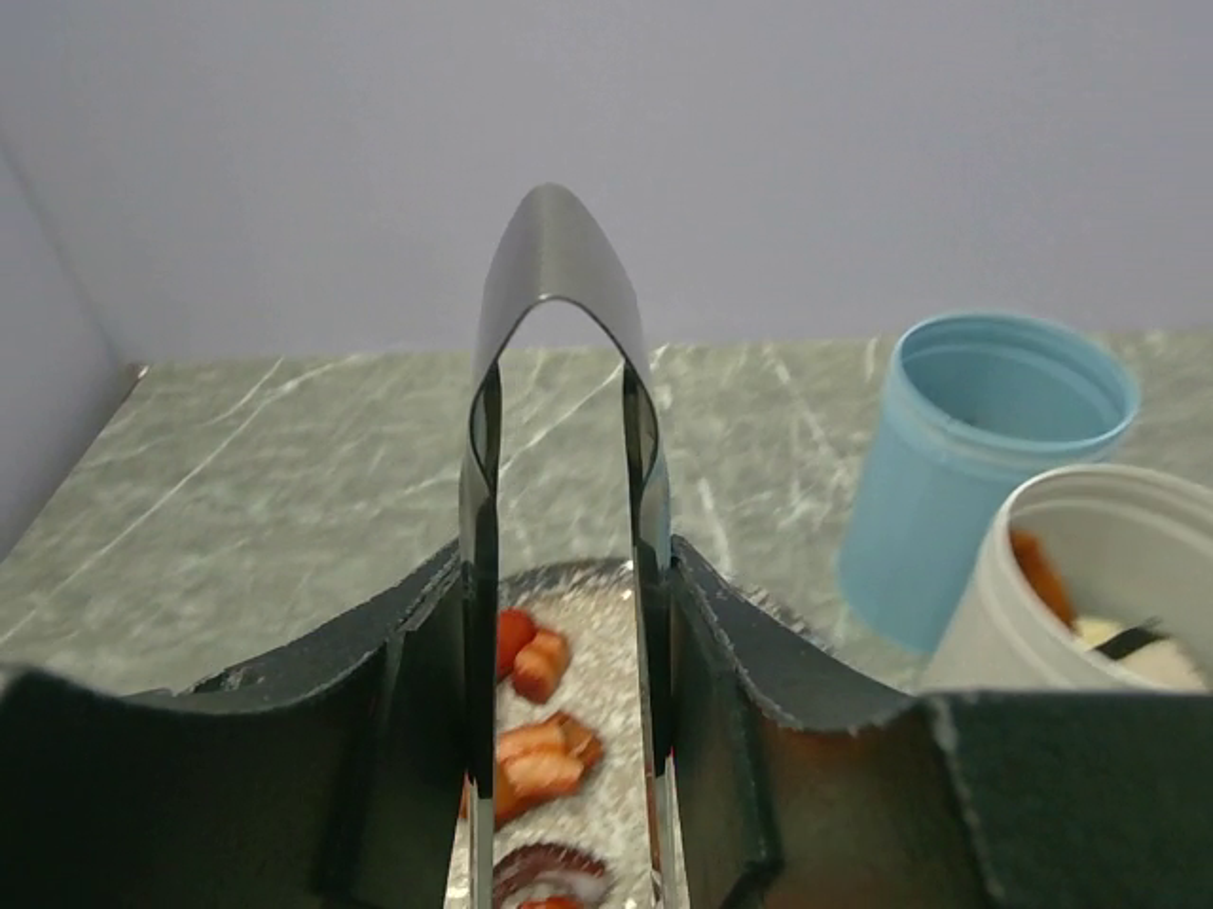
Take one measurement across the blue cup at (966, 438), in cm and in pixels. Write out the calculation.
Actual size ≈ 17.9 cm
Edges: (838, 580), (1067, 328)
Size in pixels = √((1067 - 838)² + (580 - 328)²) = 341 px
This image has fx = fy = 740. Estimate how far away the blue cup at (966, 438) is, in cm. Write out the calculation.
Depth = focal length · actual size / size in pixels = 740 · 17.9 / 341 = 38.8 cm
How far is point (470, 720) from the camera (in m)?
0.123
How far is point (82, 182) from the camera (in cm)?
55.6
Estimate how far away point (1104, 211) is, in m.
0.565
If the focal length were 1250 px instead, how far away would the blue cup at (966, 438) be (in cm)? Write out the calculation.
Depth = focal length · actual size / size in pixels = 1250 · 17.9 / 341 = 65.6 cm
